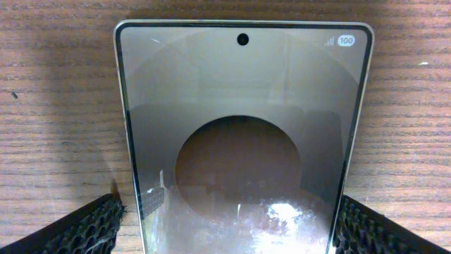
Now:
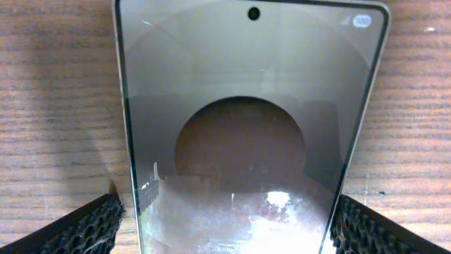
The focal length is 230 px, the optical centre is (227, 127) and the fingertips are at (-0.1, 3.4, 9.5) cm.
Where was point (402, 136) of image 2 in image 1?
[399, 161]
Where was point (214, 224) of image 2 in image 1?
[217, 239]
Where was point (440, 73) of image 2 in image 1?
[434, 102]
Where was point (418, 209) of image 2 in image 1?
[418, 231]
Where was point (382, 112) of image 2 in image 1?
[380, 138]
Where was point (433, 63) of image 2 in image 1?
[427, 93]
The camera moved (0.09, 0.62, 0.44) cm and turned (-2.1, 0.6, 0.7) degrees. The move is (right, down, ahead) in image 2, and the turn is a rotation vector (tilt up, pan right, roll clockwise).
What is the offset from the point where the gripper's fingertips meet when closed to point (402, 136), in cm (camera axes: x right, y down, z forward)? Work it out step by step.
Match in image 1: (399, 161)
Lens distortion: small
Without the rotation = (399, 161) rotated by (2.1, -0.6, -0.7) degrees = (395, 150)
Shift in y = 150 - 136 = 14 px
Pixels from centre = 150 - 127 = 23 px
Depth = (focal length · move down - pixels from centre · move ahead) / shift = (230 · 0.62 - 23 · 0.44) / 14 = (142.6 - 10.12) / 14 = 132.48 / 14 = 9.5 cm
Right of the camera = (x - centre x) · depth / focal length = (402 - 227) · 9.5 / 230 = 7.2 cm
Down from the camera = (y - centre y) · depth / focal length = (136 - 127) · 9.5 / 230 = 0.4 cm
From the fingertips = (right, down, depth) - fingertips = (7.2, 0.4, 9.5) - (-0.1, 3.4, 9.5) = (7.3, -3.0, 0.0) cm
Between the fingers? no
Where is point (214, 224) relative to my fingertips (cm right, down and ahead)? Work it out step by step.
Match in image 1: (217, 239)
Lens distortion: small
Without the rotation = (217, 239) rotated by (2.1, -0.6, -0.7) degrees = (216, 229)
Shift in y = 229 - 224 = 5 px, too small to triangulate
Depth by eye ≈ 9.9 cm
Right of the camera = (x - centre x) · depth / focal length = (214 - 227) · 9.9 / 230 = -0.6 cm
Down from the camera = (y - centre y) · depth / focal length = (224 - 127) · 9.9 / 230 = 4.2 cm
From the fingertips = (right, down, depth) - fingertips = (-0.6, 4.2, 9.9) - (-0.1, 3.4, 9.5) = (-0.5, 0.8, 0.4) cm
Between the fingers? yes
